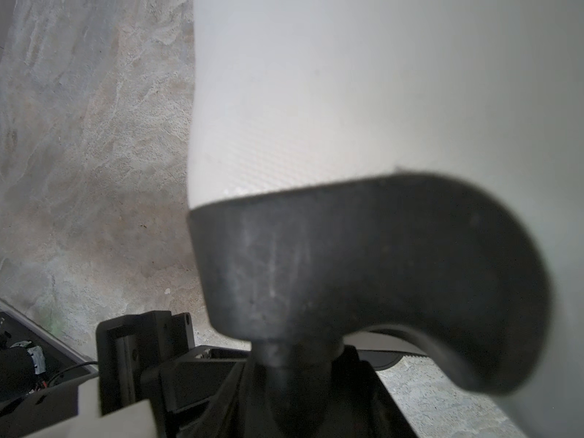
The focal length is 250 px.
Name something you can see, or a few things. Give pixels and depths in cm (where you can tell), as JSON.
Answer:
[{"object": "black wheel housing", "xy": [357, 265]}, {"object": "white shell", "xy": [376, 95], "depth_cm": 4.9}]

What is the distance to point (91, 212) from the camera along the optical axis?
0.35 metres

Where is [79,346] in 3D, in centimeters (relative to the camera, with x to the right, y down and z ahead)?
(-29.9, 16.8, 34.1)

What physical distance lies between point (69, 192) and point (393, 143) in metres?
0.47

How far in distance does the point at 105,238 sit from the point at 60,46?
28.7 cm

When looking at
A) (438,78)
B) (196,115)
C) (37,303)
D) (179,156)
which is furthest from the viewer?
(37,303)

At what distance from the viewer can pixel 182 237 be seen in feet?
1.01

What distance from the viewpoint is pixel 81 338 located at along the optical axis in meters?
0.34

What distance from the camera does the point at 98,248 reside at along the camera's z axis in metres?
0.34

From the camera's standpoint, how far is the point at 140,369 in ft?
0.43

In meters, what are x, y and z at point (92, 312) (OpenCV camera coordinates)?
(-0.276, 0.122, 0.339)

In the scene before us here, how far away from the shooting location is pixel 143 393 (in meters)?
0.12

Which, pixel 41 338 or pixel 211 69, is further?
pixel 41 338

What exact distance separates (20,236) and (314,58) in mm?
545

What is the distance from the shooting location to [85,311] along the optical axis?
0.34 meters

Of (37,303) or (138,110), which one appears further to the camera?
(37,303)

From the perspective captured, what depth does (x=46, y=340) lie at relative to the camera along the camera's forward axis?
353 millimetres

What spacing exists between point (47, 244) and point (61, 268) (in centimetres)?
4.3
